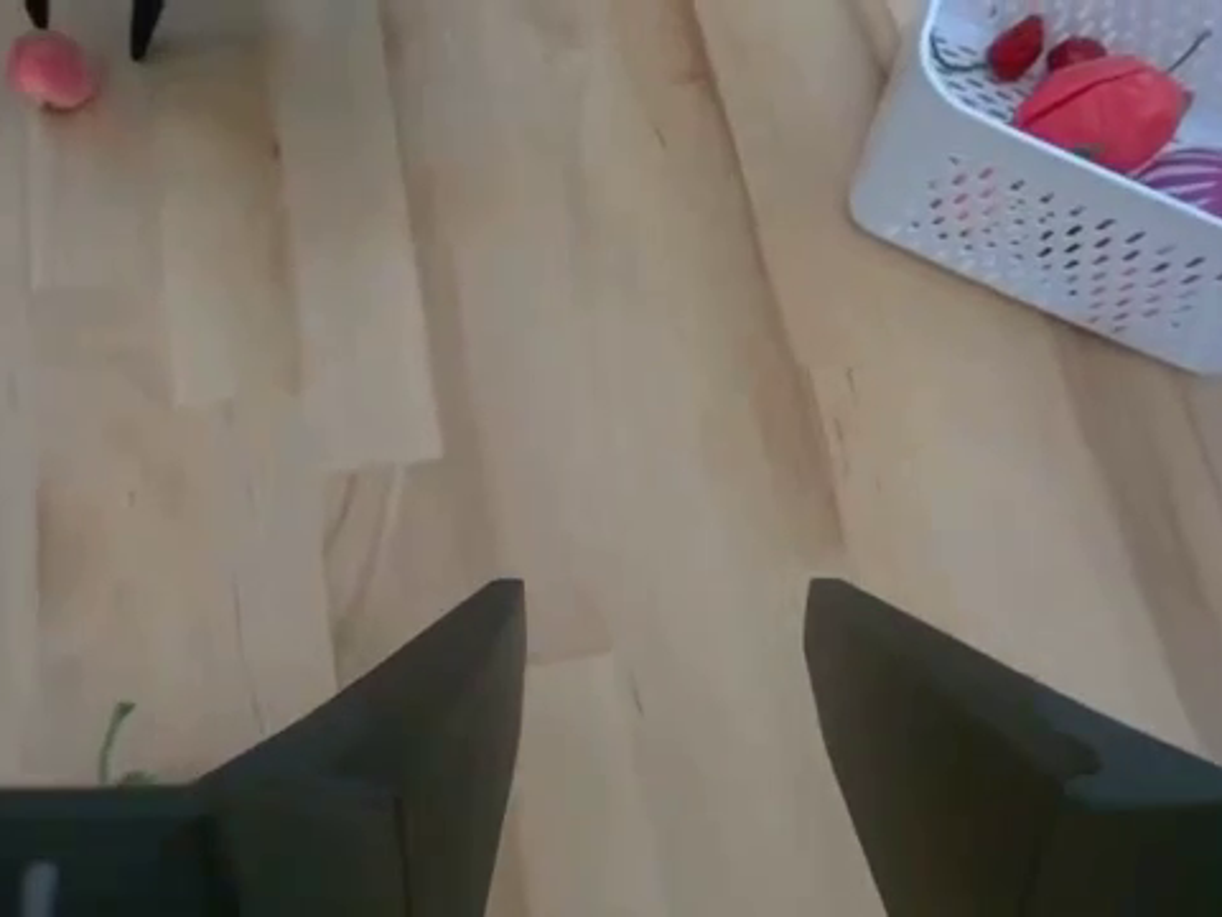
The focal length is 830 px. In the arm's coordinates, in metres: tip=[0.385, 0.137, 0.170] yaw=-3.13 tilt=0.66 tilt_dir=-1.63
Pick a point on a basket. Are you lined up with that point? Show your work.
Basket: pixel (1207, 294)
Going straight down, the gripper lands at: (601, 676)
Gap right in the picture ≈ 0.211 m
Gap up in the picture ≈ 0.129 m
Picture right, in the arm's axes = (cos(yaw), sin(yaw)) = (cos(-3.13), sin(-3.13)) = (-1.000, -0.012)
Picture up, in the arm's axes = (-sin(yaw), cos(yaw)) = (0.012, -1.000)
Move = gap right * picture right + gap up * picture up = 0.211 * (-1.000, -0.012) + 0.129 * (0.012, -1.000) = (-0.209, -0.132) m
New position = tip + move = (0.385, 0.137) + (-0.209, -0.132) = (0.176, 0.005) m
Length of the move = sqrt((-0.209)^2 + (-0.132)^2) = 0.247 m
Lined up (within 0.02 m)? 0.247 >= 0.02, so no
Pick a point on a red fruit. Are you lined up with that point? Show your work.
Red fruit: pixel (1017, 49)
Going straight down, the gripper lands at: (601, 676)
Gap right in the picture ≈ 0.181 m
Gap up in the picture ≈ 0.268 m
Picture right, in the arm's axes = (cos(yaw), sin(yaw)) = (cos(-3.13), sin(-3.13)) = (-1.000, -0.012)
Picture up, in the arm's axes = (-sin(yaw), cos(yaw)) = (0.012, -1.000)
Move = gap right * picture right + gap up * picture up = 0.181 * (-1.000, -0.012) + 0.268 * (0.012, -1.000) = (-0.178, -0.270) m
New position = tip + move = (0.385, 0.137) + (-0.178, -0.270) = (0.207, -0.133) m
Length of the move = sqrt((-0.178)^2 + (-0.270)^2) = 0.323 m
Lined up (within 0.02 m)? 0.323 >= 0.02, so no
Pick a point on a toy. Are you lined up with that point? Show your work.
Toy: pixel (1207, 177)
Going straight down, the gripper lands at: (601, 676)
Gap right in the picture ≈ 0.229 m
Gap up in the picture ≈ 0.184 m
Picture right, in the arm's axes = (cos(yaw), sin(yaw)) = (cos(-3.13), sin(-3.13)) = (-1.000, -0.012)
Picture up, in the arm's axes = (-sin(yaw), cos(yaw)) = (0.012, -1.000)
Move = gap right * picture right + gap up * picture up = 0.229 * (-1.000, -0.012) + 0.184 * (0.012, -1.000) = (-0.227, -0.187) m
New position = tip + move = (0.385, 0.137) + (-0.227, -0.187) = (0.158, -0.050) m
Length of the move = sqrt((-0.227)^2 + (-0.187)^2) = 0.294 m
Lined up (within 0.02 m)? 0.294 >= 0.02, so no
